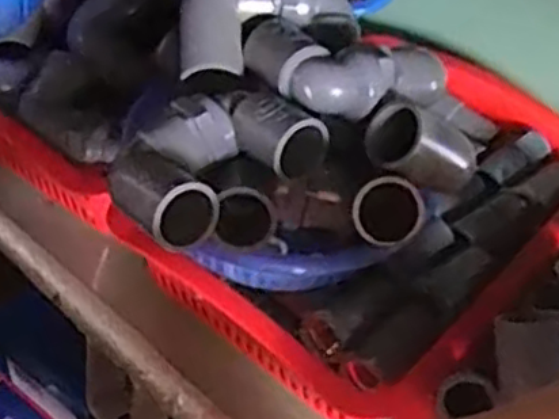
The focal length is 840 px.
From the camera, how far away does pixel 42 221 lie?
0.560 m

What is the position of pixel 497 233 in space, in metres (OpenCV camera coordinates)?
(0.131, 0.015, 0.504)

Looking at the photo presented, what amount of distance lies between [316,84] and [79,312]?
21.1 centimetres

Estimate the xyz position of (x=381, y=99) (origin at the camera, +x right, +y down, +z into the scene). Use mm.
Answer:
(50, -53, 408)

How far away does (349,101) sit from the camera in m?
0.410

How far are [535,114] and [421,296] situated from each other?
7.45 inches

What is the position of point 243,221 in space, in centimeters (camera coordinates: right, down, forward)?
(-1.8, 0.6, 42.2)

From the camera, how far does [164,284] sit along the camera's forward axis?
49.5 cm

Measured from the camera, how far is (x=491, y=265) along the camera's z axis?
48.9 centimetres

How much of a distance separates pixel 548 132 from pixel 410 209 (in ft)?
0.733

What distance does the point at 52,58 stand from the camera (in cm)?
54.9

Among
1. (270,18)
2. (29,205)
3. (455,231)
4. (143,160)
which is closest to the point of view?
(143,160)

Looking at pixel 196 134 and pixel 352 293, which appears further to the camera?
pixel 352 293

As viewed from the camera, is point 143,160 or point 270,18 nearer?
point 143,160

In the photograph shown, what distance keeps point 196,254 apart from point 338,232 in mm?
75

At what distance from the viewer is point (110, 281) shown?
1.773 ft

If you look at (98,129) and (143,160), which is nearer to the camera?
(143,160)

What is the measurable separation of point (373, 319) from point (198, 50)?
0.553 ft

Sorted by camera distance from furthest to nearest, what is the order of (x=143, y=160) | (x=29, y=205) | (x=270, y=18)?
1. (x=29, y=205)
2. (x=270, y=18)
3. (x=143, y=160)

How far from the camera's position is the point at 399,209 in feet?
1.271

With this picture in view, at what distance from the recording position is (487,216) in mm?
512

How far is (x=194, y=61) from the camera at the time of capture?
436 millimetres
